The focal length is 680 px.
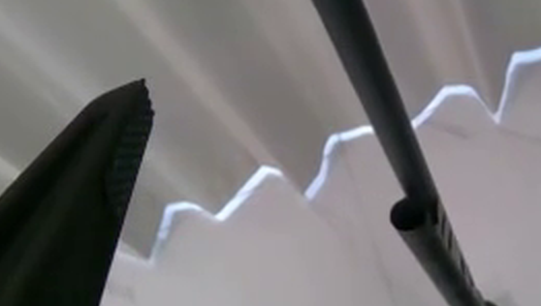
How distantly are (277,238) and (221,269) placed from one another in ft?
0.412

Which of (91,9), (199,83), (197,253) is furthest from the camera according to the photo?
(197,253)

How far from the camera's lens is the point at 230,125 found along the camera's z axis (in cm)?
125.1

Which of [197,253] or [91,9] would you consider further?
[197,253]

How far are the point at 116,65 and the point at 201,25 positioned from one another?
0.149 meters

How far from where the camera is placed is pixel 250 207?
1.399 meters

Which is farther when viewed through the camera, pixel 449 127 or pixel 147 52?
pixel 449 127

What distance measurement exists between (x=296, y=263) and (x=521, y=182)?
448 mm

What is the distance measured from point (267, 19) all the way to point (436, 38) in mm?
314

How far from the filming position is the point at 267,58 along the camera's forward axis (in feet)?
3.890

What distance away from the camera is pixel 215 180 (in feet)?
4.490

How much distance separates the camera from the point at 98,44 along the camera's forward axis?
3.471 feet

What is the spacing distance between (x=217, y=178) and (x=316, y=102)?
9.96 inches

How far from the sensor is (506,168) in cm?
120.8

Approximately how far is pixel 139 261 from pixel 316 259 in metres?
0.392

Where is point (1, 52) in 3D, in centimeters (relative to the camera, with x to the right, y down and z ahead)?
(-39.1, -14.8, 103.0)

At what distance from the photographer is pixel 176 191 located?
1.379 m

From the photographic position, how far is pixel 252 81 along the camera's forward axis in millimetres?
1197

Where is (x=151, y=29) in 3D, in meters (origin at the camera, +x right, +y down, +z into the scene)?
(-0.180, -0.191, 1.061)

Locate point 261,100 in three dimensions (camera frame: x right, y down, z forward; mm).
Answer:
(-12, -96, 1232)

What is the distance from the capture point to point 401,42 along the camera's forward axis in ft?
3.890

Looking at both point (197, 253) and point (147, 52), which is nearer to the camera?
point (147, 52)

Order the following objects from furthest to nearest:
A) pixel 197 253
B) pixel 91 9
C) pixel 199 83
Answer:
pixel 197 253 > pixel 199 83 > pixel 91 9
